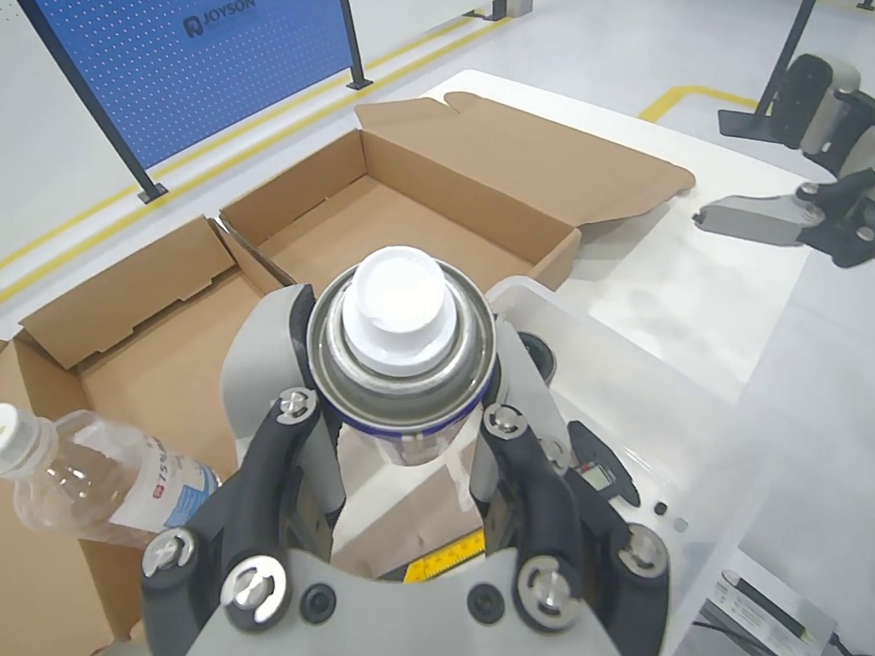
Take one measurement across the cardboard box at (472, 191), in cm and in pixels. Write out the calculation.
Actual size ≈ 48.4 cm
Edges: (245, 194), (684, 189)
Apparent size = √((684 - 245)² + (194 - 189)²) = 439 px
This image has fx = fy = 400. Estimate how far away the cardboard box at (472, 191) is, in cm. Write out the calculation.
Distance = focal length × actual size / apparent size = 400 × 48.4 / 439 = 44.1 cm
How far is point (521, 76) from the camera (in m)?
2.343
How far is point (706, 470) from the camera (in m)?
0.264
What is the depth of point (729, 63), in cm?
216.6
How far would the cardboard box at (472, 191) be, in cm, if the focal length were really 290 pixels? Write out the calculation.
Distance = focal length × actual size / apparent size = 290 × 48.4 / 439 = 32.0 cm
